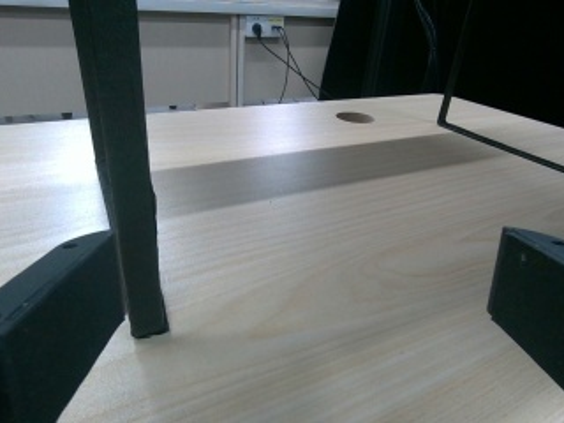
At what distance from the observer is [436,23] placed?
3.701 ft

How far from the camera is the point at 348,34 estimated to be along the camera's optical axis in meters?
1.225

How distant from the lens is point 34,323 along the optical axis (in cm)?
6.0

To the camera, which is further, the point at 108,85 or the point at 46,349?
the point at 108,85

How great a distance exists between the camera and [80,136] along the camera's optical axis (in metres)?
0.467

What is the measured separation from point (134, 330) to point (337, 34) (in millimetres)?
1242

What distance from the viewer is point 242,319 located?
22.8cm

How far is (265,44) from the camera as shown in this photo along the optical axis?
1205mm

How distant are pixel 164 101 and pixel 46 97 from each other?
0.316 m

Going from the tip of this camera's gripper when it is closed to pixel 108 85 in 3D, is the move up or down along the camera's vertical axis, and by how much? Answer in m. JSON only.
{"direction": "up", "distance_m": 0.055}

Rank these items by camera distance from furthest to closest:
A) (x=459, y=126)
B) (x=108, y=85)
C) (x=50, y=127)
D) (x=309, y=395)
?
1. (x=459, y=126)
2. (x=50, y=127)
3. (x=309, y=395)
4. (x=108, y=85)

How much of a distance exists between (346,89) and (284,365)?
1216mm

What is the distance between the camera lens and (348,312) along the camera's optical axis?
24.2 cm

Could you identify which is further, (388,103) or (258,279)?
(388,103)

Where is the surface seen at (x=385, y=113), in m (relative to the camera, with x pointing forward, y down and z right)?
(0.694, -0.177, 0.186)

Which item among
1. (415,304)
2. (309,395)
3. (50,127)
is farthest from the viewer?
(50,127)

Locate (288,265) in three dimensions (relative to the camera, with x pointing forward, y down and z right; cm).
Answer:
(27.9, 3.9, 0.4)

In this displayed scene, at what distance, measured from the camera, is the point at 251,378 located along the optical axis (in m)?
0.193

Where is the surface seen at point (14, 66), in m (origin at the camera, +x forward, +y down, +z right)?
(0.958, -0.374, -0.687)

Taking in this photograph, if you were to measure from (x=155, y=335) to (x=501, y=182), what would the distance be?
422mm

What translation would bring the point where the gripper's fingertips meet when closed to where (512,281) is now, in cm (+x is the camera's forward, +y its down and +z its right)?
(-2.0, 1.0, 4.7)

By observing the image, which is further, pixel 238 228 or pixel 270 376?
pixel 238 228

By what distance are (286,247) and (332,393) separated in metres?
0.128

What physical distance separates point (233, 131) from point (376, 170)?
209mm

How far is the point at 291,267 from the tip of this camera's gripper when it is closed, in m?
0.168

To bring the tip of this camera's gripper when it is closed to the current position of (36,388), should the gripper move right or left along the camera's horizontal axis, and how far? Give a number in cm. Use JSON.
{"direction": "left", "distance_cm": 4.7}

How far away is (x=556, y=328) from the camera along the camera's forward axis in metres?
0.080
